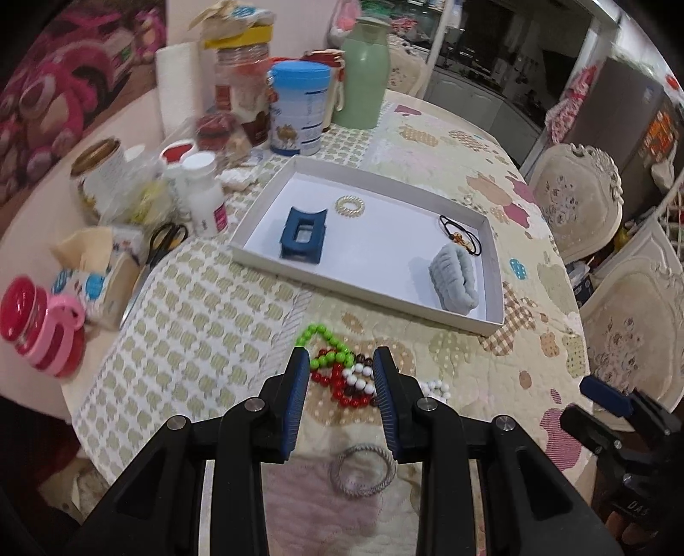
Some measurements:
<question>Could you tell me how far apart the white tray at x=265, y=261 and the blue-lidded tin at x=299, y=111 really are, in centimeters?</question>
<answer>~27.4 cm</answer>
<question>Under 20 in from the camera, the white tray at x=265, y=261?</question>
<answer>yep</answer>
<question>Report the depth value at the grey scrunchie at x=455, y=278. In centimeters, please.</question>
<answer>~28.1 cm</answer>
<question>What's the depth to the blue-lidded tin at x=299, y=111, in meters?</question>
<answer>~0.361 m</answer>
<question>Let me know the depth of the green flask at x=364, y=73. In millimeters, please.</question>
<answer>~424 mm</answer>
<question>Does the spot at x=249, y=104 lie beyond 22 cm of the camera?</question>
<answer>yep</answer>
